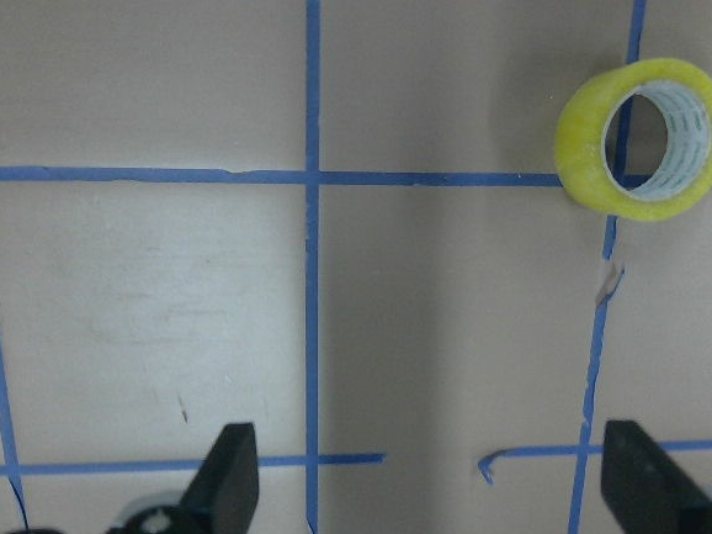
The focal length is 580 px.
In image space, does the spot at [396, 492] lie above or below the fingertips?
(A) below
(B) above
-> A
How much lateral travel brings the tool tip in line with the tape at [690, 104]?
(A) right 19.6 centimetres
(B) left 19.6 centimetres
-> A
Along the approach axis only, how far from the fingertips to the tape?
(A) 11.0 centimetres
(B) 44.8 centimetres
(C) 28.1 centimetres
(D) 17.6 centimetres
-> C
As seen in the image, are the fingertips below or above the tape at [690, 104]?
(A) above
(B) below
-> B
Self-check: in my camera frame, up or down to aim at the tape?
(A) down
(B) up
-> B
